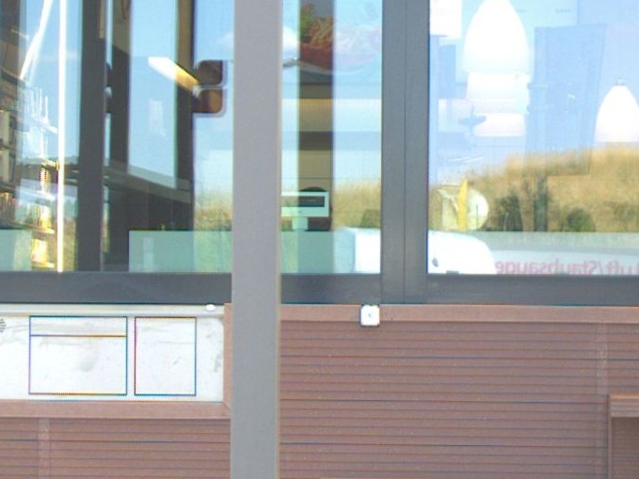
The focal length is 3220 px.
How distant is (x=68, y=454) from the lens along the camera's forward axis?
11300 millimetres

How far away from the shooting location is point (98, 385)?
11323 millimetres

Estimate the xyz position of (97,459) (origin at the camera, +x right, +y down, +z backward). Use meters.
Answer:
(-0.78, 0.77, -11.31)

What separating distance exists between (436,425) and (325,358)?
460 millimetres

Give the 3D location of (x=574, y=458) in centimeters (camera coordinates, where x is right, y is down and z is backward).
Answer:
(89, 76, -1120)

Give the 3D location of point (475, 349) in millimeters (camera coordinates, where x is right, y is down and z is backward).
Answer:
(544, 380, -11215)

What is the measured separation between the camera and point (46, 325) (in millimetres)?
11332

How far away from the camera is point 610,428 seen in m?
11.2

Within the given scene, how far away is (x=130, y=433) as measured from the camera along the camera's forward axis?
37.0 ft

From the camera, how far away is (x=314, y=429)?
1126 centimetres

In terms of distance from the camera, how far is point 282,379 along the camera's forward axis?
967 centimetres

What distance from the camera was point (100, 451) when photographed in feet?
37.1

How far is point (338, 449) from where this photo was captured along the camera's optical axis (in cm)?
1122
